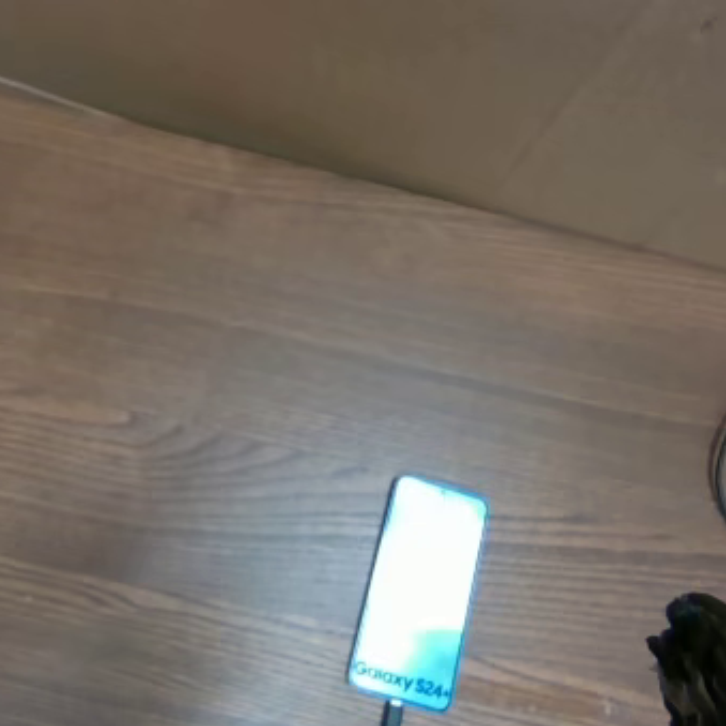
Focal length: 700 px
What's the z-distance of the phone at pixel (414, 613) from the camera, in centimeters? 50.4
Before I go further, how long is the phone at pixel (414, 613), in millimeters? 158
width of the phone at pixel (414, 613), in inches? 3.0
